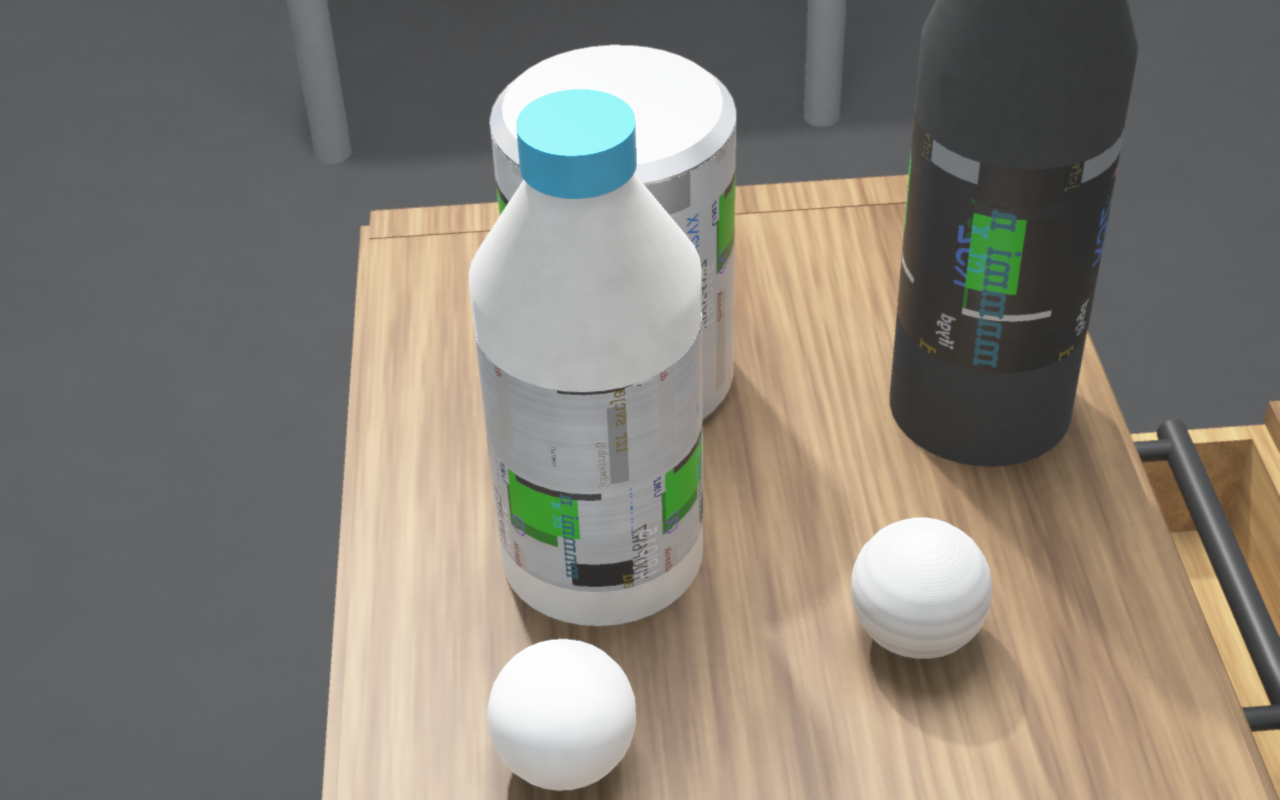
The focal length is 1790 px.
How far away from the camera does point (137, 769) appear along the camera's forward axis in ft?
3.12

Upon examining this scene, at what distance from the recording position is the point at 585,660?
46.9cm

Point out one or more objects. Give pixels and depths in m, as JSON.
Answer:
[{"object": "ball", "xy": [921, 588], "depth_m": 0.489}]

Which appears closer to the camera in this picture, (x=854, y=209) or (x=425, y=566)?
(x=425, y=566)

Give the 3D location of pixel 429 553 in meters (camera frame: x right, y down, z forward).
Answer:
(-0.065, 0.047, 0.552)

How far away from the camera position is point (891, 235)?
665mm

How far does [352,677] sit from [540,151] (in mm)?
172

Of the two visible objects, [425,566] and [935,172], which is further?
[425,566]

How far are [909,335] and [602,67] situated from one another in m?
0.13

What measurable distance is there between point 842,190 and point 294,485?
53.1 cm

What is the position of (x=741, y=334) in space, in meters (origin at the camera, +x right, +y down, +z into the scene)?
(0.035, -0.023, 0.625)

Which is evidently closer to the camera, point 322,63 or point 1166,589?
point 1166,589

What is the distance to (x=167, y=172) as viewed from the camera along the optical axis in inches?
53.76

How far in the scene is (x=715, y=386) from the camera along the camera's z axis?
1.914 ft

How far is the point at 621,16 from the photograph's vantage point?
1.52 m

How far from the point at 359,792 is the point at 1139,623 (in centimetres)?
22.9

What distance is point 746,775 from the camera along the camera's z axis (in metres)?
0.49

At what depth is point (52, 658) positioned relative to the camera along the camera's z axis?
1011 mm
